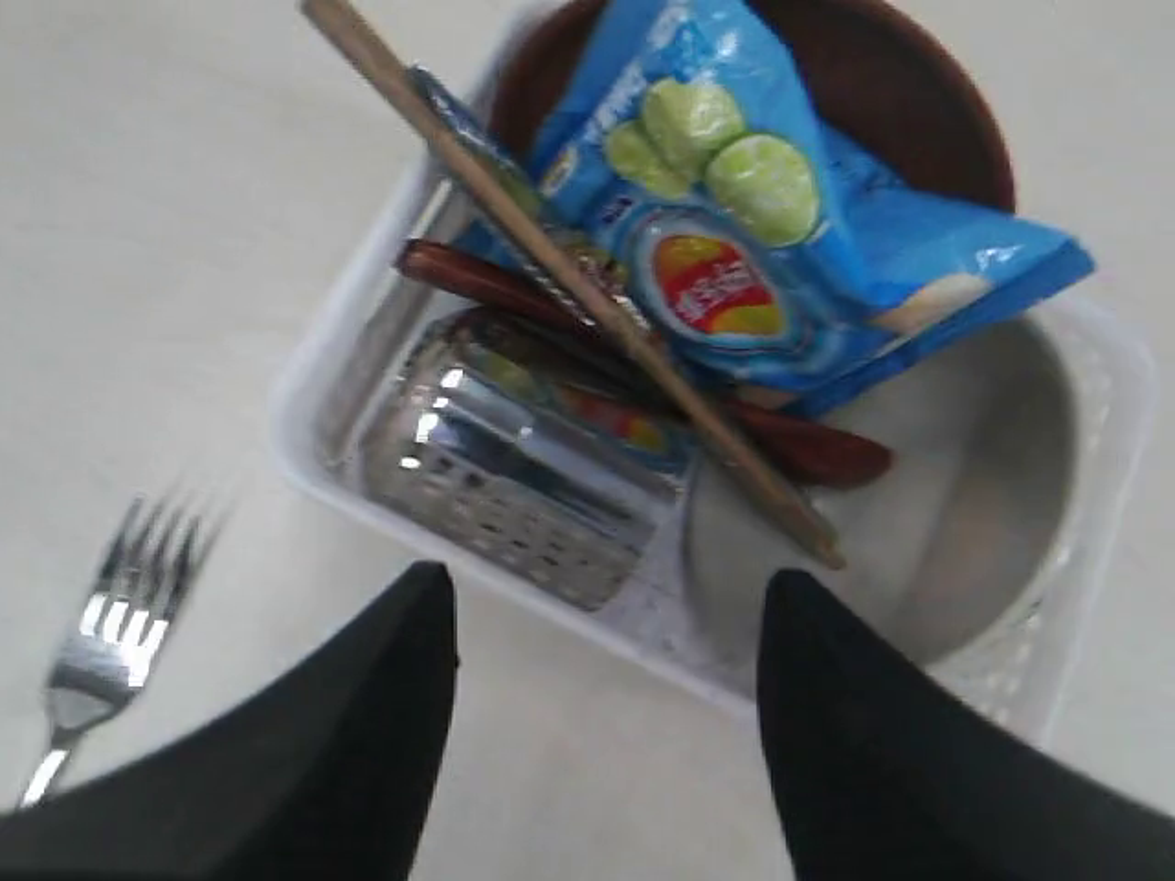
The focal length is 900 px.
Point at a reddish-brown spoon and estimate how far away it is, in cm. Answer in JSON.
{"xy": [810, 448], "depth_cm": 28.0}
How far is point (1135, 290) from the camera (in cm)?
38.8
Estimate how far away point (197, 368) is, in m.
0.285
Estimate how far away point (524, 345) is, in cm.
25.0
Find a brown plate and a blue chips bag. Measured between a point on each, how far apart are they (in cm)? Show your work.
Brown plate: at (882, 92), depth ≈ 21.7 cm
Blue chips bag: at (753, 221), depth ≈ 20.1 cm
Offset across the image ≈ 4.7 cm
Depth offset = 21.7 − 20.1 = 1.6 cm
Distance = √(offset across the image² + depth offset²) = √(4.7² + 1.6²) = 5.0 cm
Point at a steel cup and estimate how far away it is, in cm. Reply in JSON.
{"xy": [524, 459], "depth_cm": 24.4}
